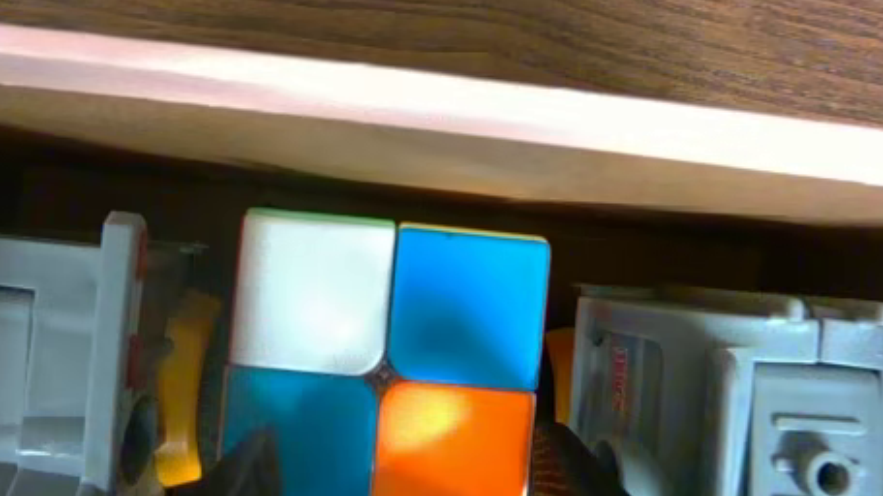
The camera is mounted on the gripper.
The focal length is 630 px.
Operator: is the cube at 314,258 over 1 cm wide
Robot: Yes.
